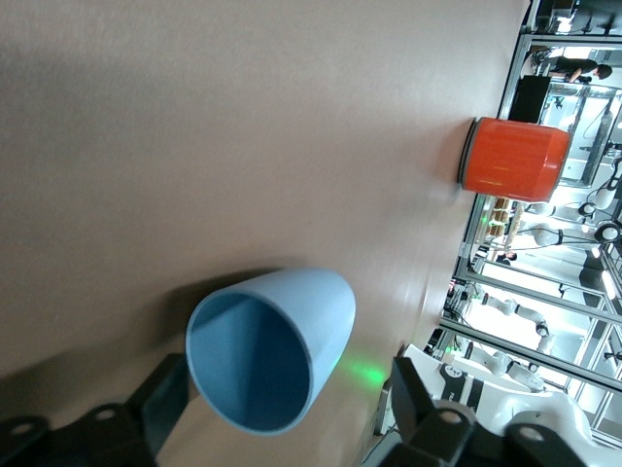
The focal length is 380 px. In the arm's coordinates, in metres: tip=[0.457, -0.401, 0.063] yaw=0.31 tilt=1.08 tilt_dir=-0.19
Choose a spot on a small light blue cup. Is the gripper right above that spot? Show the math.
Small light blue cup: at (266, 338)
Spot straight below the gripper: (175, 322)
Offset right in the image ≈ 0.052 m
Offset up in the image ≈ -0.048 m
Image right, in the arm's axes = (cos(yaw), sin(yaw)) = (cos(0.31), sin(0.31)) = (0.952, 0.305)
Image up, in the arm's axes = (-sin(yaw), cos(yaw)) = (-0.305, 0.952)
Move = offset right × image right + offset up × image up = 0.052 × (0.952, 0.305) + (-0.048) × (-0.305, 0.952) = (0.064, -0.030) m
Goal = tip + move = (0.457, -0.401) + (0.064, -0.030) = (0.521, -0.431) m
Distance to move = √(0.064² + (-0.030)²) = 0.071 m
Lined up (within 0.02 m)? 0.071 ≥ 0.02, so no
